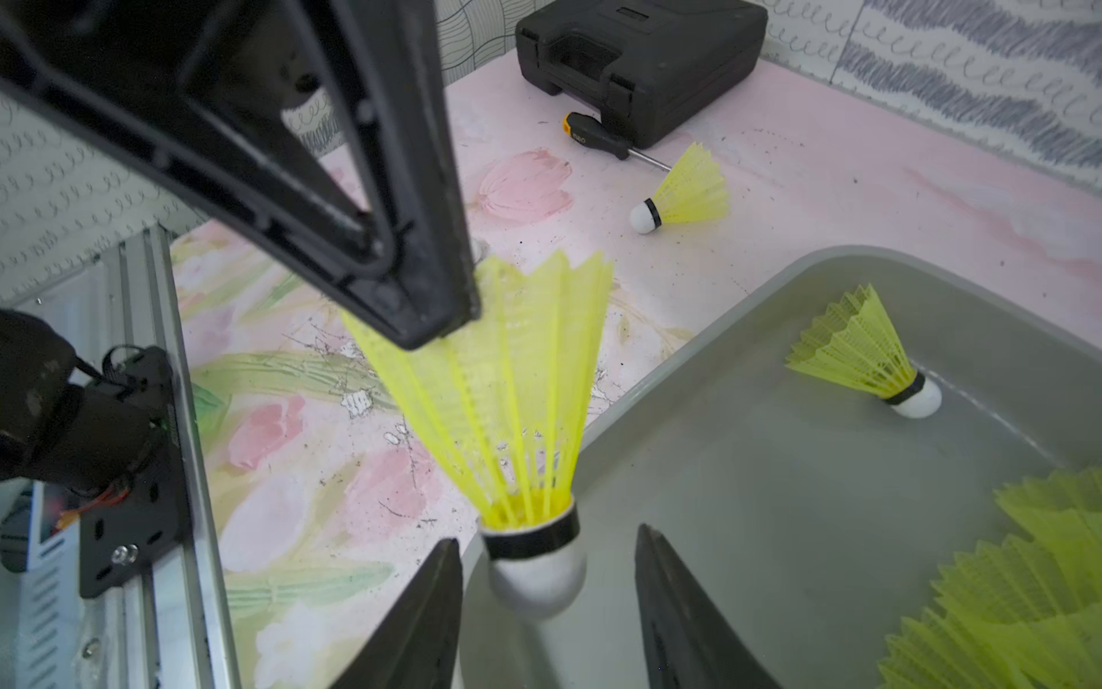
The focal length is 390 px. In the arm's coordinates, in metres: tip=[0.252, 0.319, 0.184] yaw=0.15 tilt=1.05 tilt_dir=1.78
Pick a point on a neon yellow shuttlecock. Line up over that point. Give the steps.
Neon yellow shuttlecock: at (939, 656)
Spot straight below the gripper: (548, 556)
Gap right in the picture ≈ 0.177 m
Gap up in the picture ≈ -0.028 m
Picture right, in the arm's axes = (cos(yaw), sin(yaw)) = (cos(0.15), sin(0.15)) = (0.989, 0.149)
Picture up, in the arm's axes = (-sin(yaw), cos(yaw)) = (-0.149, 0.989)
Move = gap right × picture right + gap up × picture up = 0.177 × (0.989, 0.149) + (-0.028) × (-0.149, 0.989) = (0.179, -0.001) m
New position = tip + move = (0.252, 0.319) + (0.179, -0.001) = (0.431, 0.318) m
Length of the move = √(0.179² + (-0.001)²) = 0.179 m
Lined up already (within 0.02 m)? 0.179 ≥ 0.02, so no
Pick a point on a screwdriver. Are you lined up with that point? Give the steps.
Screwdriver: at (583, 127)
Spot straight below the gripper: (548, 556)
Gap right in the picture ≈ 0.023 m
Gap up in the picture ≈ 0.400 m
Picture right, in the arm's axes = (cos(yaw), sin(yaw)) = (cos(0.15), sin(0.15)) = (0.989, 0.149)
Picture up, in the arm's axes = (-sin(yaw), cos(yaw)) = (-0.149, 0.989)
Move = gap right × picture right + gap up × picture up = 0.023 × (0.989, 0.149) + 0.400 × (-0.149, 0.989) = (-0.037, 0.399) m
New position = tip + move = (0.252, 0.319) + (-0.037, 0.399) = (0.215, 0.718) m
Length of the move = √((-0.037)² + 0.399²) = 0.401 m
Lined up (within 0.02 m)? 0.401 ≥ 0.02, so no
